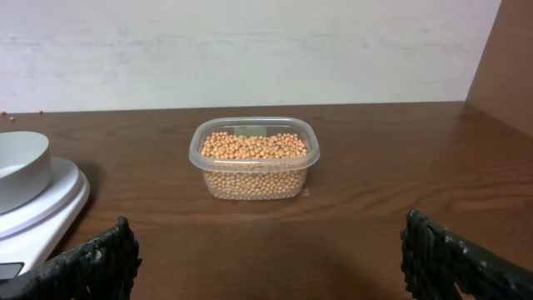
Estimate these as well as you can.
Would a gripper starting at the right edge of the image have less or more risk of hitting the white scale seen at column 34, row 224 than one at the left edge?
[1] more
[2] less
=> 2
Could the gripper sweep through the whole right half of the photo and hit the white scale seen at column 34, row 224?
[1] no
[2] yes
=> 1
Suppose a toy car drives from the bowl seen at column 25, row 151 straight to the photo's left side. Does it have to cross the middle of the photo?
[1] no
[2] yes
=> 1
